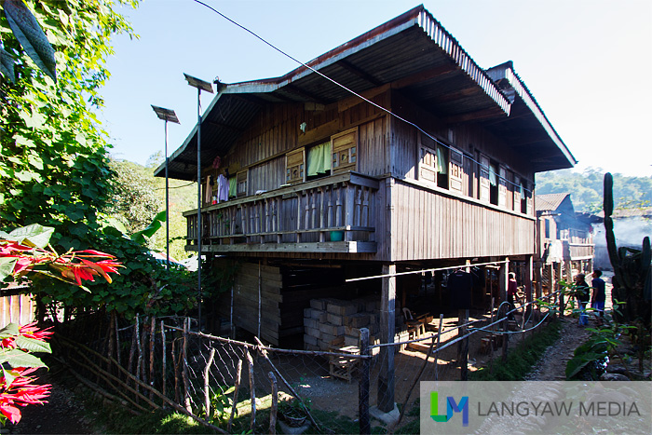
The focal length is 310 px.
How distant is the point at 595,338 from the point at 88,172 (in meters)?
10.9

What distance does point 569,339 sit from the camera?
11148 mm

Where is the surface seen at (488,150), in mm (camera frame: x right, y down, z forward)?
(5373, -2217, 10297)

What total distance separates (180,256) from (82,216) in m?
20.5

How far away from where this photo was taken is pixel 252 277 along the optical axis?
10008 mm

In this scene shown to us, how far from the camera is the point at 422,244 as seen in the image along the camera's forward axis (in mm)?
6562

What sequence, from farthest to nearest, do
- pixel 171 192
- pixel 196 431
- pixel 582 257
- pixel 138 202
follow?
pixel 171 192
pixel 582 257
pixel 138 202
pixel 196 431

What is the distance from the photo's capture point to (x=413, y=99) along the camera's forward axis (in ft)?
22.8

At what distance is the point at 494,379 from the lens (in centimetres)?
694

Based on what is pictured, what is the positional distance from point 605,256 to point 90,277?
50056 millimetres

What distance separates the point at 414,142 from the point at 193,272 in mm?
7887

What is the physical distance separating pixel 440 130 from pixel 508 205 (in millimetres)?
5650

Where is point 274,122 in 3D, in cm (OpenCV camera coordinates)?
(-165, -304, 996)

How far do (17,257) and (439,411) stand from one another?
6293 mm

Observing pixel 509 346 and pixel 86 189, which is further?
pixel 509 346

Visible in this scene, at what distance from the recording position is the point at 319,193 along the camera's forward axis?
619 centimetres

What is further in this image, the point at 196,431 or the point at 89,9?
the point at 89,9

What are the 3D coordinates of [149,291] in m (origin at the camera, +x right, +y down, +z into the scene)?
(-3.88, 1.62, 6.86)

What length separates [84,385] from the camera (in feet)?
23.1

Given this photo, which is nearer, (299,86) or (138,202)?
(299,86)

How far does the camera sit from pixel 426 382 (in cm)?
666

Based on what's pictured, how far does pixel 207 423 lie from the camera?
4.67 metres

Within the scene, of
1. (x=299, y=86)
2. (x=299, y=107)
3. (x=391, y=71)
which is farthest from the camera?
(x=299, y=107)
